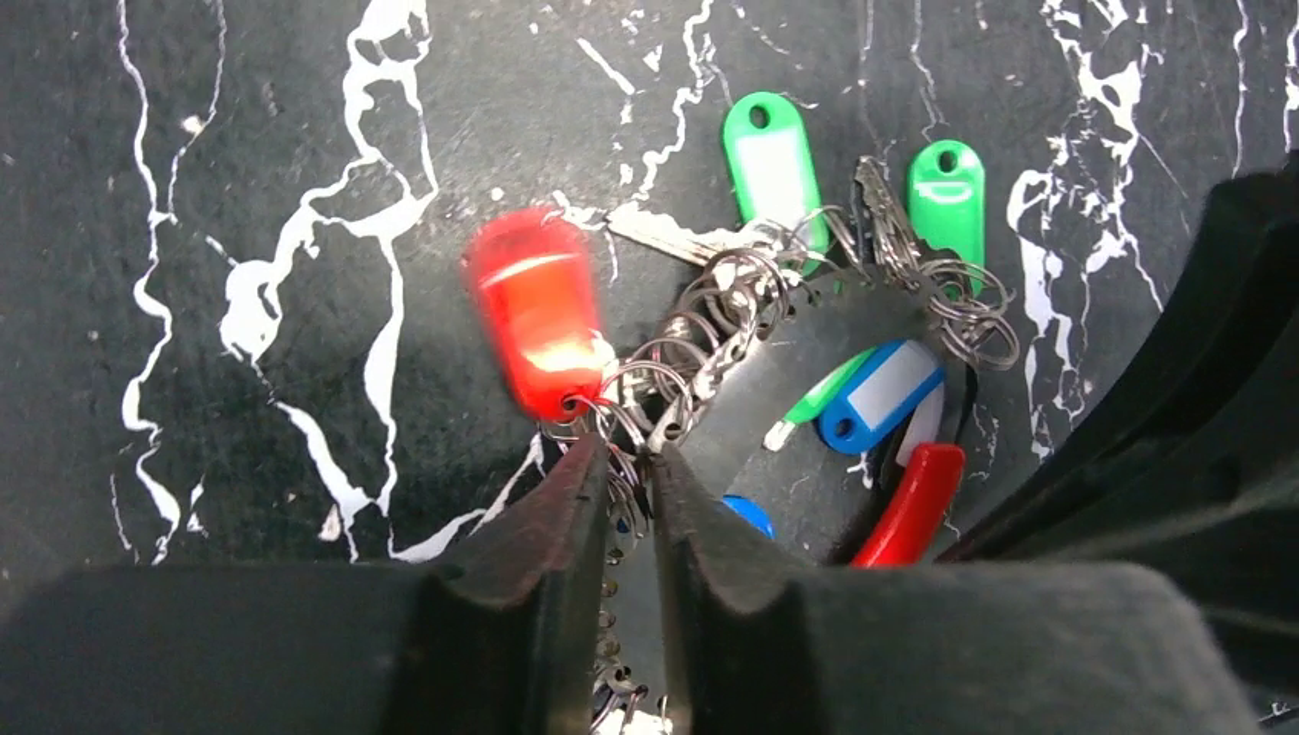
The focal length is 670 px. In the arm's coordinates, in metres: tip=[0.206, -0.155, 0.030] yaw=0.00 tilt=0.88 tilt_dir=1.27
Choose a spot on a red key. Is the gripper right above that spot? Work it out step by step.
Red key: pixel (526, 261)
Going straight down, the gripper lands at: (618, 448)
Offset right in the picture ≈ -0.022 m
Offset up in the picture ≈ 0.042 m
Picture right, in the arm's axes = (cos(yaw), sin(yaw)) = (cos(0.00), sin(0.00)) = (1.000, 0.000)
Picture up, in the arm's axes = (-sin(yaw), cos(yaw)) = (0.000, 1.000)
Move = offset right · picture right + offset up · picture up = -0.022 · (1.000, 0.000) + 0.042 · (0.000, 1.000) = (-0.022, 0.042) m
New position = tip + move = (0.206, -0.155) + (-0.022, 0.042) = (0.184, -0.113) m
Length of the move = √((-0.022)² + 0.042²) = 0.047 m
Lined up (within 0.02 m)? 0.047 ≥ 0.02, so no
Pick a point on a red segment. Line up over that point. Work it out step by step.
Red segment: pixel (895, 547)
Going straight down, the gripper lands at: (618, 448)
Offset right in the picture ≈ 0.081 m
Offset up in the picture ≈ -0.033 m
Picture right, in the arm's axes = (cos(yaw), sin(yaw)) = (cos(0.00), sin(0.00)) = (1.000, 0.000)
Picture up, in the arm's axes = (-sin(yaw), cos(yaw)) = (0.000, 1.000)
Move = offset right · picture right + offset up · picture up = 0.081 · (1.000, 0.000) + (-0.033) · (0.000, 1.000) = (0.081, -0.033) m
New position = tip + move = (0.206, -0.155) + (0.081, -0.033) = (0.287, -0.188) m
Length of the move = √(0.081² + (-0.033)²) = 0.087 m
Lined up already (within 0.02 m)? 0.087 ≥ 0.02, so no
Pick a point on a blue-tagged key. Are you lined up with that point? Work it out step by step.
Blue-tagged key: pixel (899, 375)
Going straight down, the gripper lands at: (618, 448)
Offset right in the picture ≈ 0.083 m
Offset up in the picture ≈ 0.015 m
Picture right, in the arm's axes = (cos(yaw), sin(yaw)) = (cos(0.00), sin(0.00)) = (1.000, 0.000)
Picture up, in the arm's axes = (-sin(yaw), cos(yaw)) = (0.000, 1.000)
Move = offset right · picture right + offset up · picture up = 0.083 · (1.000, 0.000) + 0.015 · (0.000, 1.000) = (0.083, 0.015) m
New position = tip + move = (0.206, -0.155) + (0.083, 0.015) = (0.289, -0.140) m
Length of the move = √(0.083² + 0.015²) = 0.084 m
Lined up (within 0.02 m)? 0.084 ≥ 0.02, so no
